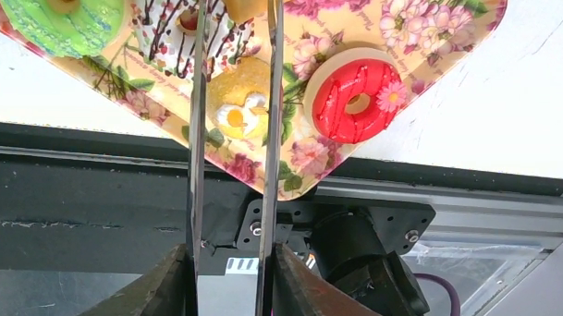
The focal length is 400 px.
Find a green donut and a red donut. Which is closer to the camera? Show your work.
Green donut: at (72, 35), depth ~ 21.4 cm
Red donut: at (358, 73), depth ~ 25.4 cm
Compare the depths: 21.4 < 25.4
Answer: green donut
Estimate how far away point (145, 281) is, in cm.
10.3
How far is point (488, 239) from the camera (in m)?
0.461
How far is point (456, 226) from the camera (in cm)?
43.7
